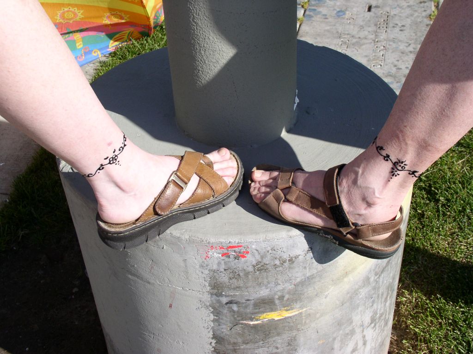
The actual distance between the sandal strap at x=336, y=199 and the brown leather sandal at x=333, y=212 is close to 2.1 cm.
A grasp on the brown leather sandal at x=333, y=212 requires a jaw opening of about 11.4 cm.
Judging from the image, the brown leather sandal at x=333, y=212 is about 25.2 cm long.
Width-wise, the sandal strap at x=336, y=199 comes in at 2.3 cm.
